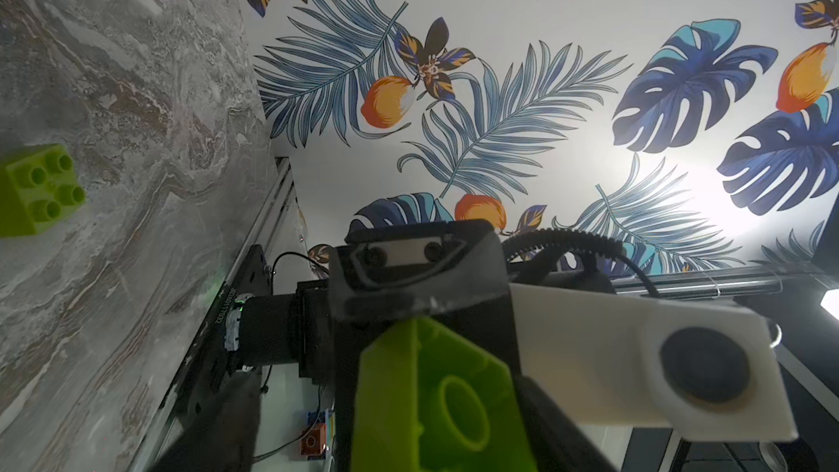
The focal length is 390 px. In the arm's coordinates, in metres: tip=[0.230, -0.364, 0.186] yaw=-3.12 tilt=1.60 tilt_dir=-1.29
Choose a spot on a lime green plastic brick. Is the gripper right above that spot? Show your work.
Lime green plastic brick: at (28, 188)
Where the gripper would land: (383, 399)
Offset right in the picture ~ -0.047 m
Offset up in the picture ~ 0.087 m
Picture right, in the arm's axes = (cos(yaw), sin(yaw)) = (cos(-3.12), sin(-3.12)) = (-1.000, -0.022)
Picture up, in the arm's axes = (-sin(yaw), cos(yaw)) = (0.022, -1.000)
Move = offset right * picture right + offset up * picture up = -0.047 * (-1.000, -0.022) + 0.087 * (0.022, -1.000) = (0.049, -0.086) m
Goal = tip + move = (0.230, -0.364) + (0.049, -0.086) = (0.279, -0.450) m
Distance to move = sqrt(0.049**2 + (-0.086)**2) = 0.099 m
Lined up (within 0.02 m)? 0.099 >= 0.02, so no
